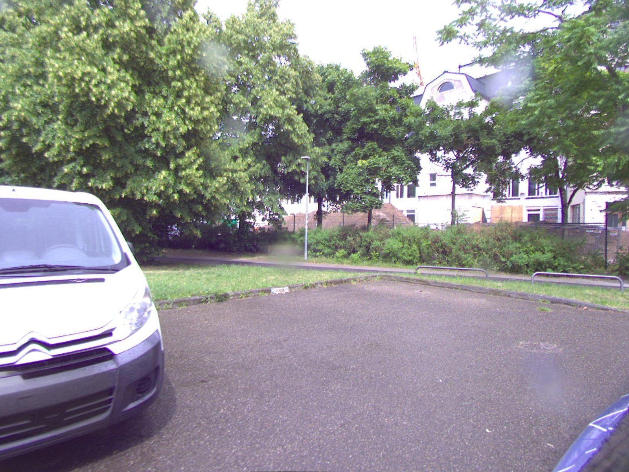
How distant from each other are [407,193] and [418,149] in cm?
3996

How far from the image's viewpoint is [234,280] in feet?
32.7

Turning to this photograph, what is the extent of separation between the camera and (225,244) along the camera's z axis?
2253 centimetres

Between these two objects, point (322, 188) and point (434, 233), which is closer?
point (434, 233)

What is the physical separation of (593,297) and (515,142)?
29.6 ft

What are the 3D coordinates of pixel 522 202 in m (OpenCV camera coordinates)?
(23.48, -3.65, 45.90)

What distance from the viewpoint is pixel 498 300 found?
27.6 feet

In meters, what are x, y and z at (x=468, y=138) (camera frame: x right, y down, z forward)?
(6.60, -4.05, 17.27)

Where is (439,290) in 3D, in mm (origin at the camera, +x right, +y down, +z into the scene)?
(3016, 1258, 9700)

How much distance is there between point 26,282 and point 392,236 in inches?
626

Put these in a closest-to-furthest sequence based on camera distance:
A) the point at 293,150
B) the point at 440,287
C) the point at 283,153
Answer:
1. the point at 440,287
2. the point at 293,150
3. the point at 283,153

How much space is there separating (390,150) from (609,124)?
784 cm

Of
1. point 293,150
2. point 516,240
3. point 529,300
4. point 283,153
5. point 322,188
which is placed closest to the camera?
point 529,300

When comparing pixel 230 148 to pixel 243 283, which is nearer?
pixel 243 283

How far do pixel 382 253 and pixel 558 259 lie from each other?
6363 mm

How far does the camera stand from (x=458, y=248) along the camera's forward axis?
1531cm

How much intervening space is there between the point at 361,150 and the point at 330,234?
4035mm

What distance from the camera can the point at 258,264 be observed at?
15411mm

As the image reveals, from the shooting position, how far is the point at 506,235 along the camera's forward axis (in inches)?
590

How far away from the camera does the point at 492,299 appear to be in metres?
9.11

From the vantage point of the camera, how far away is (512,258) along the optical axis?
14737 millimetres

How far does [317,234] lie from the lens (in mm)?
19292
